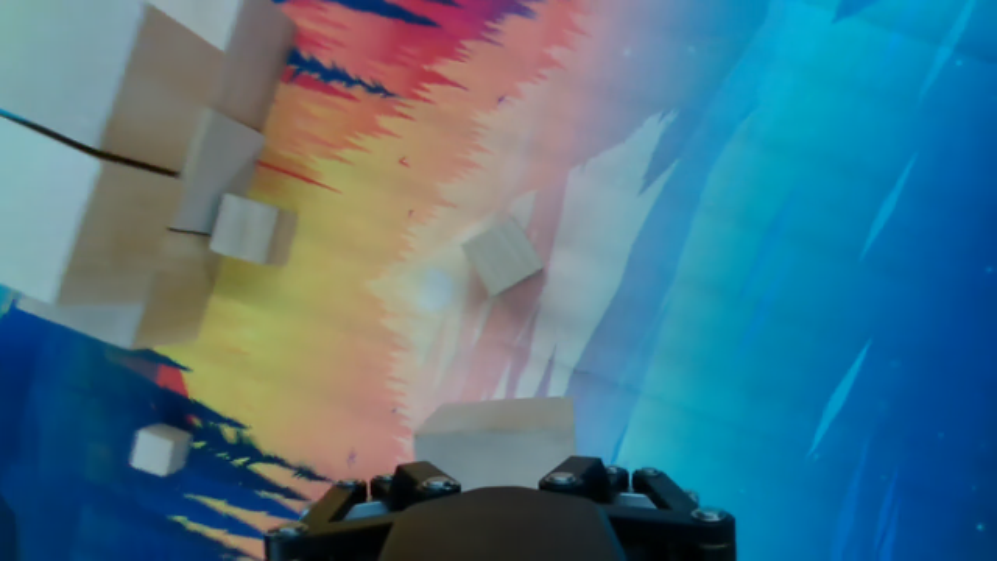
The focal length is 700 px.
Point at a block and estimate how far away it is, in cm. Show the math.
Location: (500, 251)
Opposite edges: (477, 271), (528, 241)
Span in pixels = √((528 − 477)² + (271 − 241)²) = 59 px
True span ≈ 2.9 cm
Distance = focal length × true span / span in pixels = 700 × 2.9 / 59 = 34.4 cm
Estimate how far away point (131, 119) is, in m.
0.279
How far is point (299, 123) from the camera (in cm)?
38.2
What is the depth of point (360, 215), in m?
0.381
